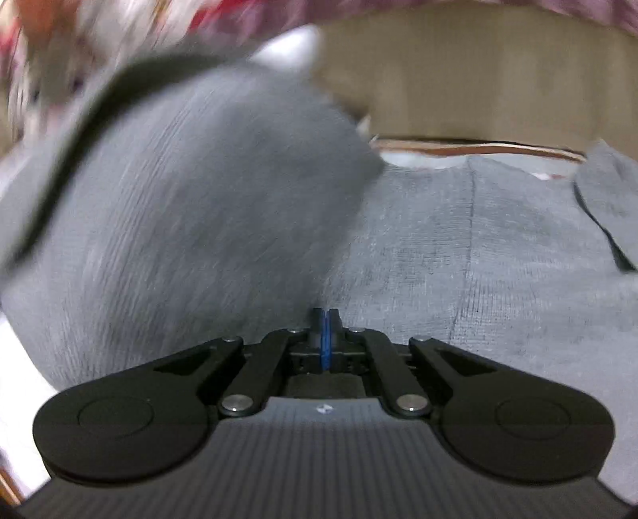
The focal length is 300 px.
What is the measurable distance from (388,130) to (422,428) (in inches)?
14.43

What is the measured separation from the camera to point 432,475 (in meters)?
0.040

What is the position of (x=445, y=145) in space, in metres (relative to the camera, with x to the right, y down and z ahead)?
(0.153, -0.140, 0.331)

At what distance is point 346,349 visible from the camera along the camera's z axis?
103 millimetres

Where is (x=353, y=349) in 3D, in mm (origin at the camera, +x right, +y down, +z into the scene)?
(11, 33, 103)

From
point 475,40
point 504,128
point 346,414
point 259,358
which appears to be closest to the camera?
point 346,414

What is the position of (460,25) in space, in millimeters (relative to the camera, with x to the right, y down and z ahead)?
(148, -250, 222)

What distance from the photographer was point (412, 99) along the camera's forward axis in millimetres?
314

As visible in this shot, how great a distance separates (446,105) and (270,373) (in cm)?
35.2

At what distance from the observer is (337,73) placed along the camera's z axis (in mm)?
318

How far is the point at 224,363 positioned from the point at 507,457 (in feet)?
0.256

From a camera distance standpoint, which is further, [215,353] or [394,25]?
[394,25]

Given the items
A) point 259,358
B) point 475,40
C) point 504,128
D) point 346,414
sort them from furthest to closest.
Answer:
point 504,128 > point 475,40 > point 259,358 > point 346,414

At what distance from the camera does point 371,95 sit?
0.328 meters

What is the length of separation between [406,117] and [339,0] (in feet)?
0.554

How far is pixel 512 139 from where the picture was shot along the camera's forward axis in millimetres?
297

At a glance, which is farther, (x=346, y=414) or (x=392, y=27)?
(x=392, y=27)

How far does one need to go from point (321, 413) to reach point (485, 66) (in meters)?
0.362

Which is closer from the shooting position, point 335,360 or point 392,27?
point 335,360

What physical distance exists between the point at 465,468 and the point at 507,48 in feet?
1.208

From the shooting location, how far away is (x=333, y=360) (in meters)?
0.100

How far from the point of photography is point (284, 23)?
0.275m

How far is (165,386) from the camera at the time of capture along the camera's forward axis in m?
0.064
